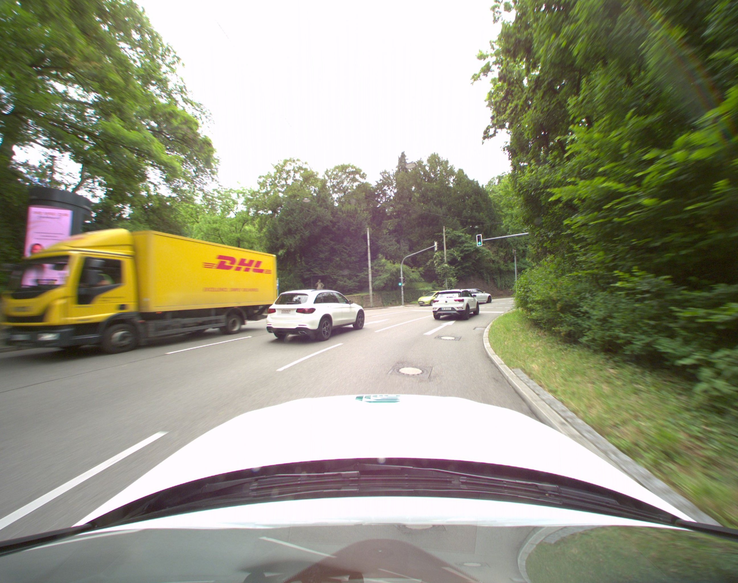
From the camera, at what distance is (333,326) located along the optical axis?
9.49 meters

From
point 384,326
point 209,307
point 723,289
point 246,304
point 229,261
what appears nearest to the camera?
point 723,289

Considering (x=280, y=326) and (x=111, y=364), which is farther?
(x=280, y=326)

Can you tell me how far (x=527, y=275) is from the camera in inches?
342

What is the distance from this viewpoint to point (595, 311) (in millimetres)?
4621

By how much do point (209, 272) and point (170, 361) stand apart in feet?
13.2

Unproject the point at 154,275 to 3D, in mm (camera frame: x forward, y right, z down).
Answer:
(8058, -6419, -405)

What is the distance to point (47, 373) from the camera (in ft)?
17.0

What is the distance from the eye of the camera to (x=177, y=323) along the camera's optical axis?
325 inches

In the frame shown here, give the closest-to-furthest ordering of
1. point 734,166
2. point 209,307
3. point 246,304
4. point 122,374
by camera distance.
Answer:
point 734,166 → point 122,374 → point 209,307 → point 246,304

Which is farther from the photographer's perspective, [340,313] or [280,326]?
[340,313]

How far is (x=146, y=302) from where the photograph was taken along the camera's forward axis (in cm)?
764

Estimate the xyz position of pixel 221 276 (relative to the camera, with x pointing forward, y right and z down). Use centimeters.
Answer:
(977, -542, -46)

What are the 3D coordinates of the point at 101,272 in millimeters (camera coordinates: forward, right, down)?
(6764, -6685, -427)

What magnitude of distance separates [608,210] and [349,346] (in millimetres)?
6182

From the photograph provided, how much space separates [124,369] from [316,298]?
4.73 metres

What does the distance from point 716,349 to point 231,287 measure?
11.4 metres

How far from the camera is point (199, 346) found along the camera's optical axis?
784 centimetres

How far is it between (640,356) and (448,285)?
106 ft

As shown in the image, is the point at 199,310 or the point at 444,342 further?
the point at 199,310

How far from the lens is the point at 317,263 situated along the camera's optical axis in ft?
115

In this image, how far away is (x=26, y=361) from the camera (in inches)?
241

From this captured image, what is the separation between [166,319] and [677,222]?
1120 centimetres
